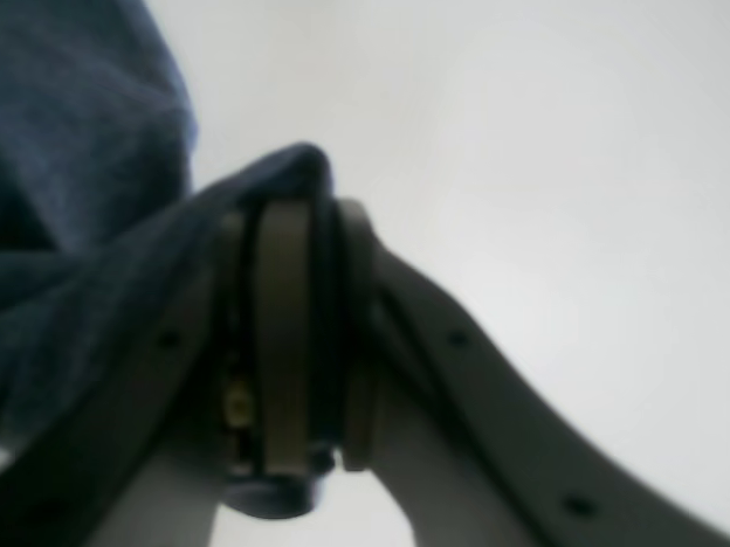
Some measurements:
1. What depth does the camera see pixel (357, 189) at? Measure in m. No need to be exact.
0.17 m
2. distance from camera to pixel (242, 40)? Measure in m. No need to be exact.
0.16 m
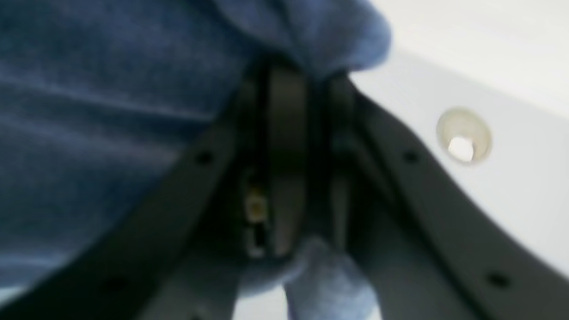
3. What depth does the camera see pixel (156, 255) at? Measure in m. No need to be exact.
0.06 m
4. distance from camera to pixel (350, 123)? Measure in m. No need to be exact.
0.09 m
